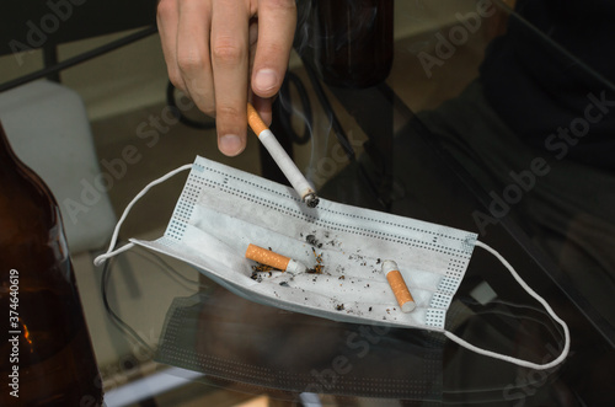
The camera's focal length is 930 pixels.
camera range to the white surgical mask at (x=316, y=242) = 52.2 cm
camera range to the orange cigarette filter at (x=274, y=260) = 50.0 cm
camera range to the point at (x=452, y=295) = 50.1 cm
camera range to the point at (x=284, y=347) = 48.9 cm
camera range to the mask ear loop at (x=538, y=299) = 49.8 cm
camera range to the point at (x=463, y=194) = 56.2 cm
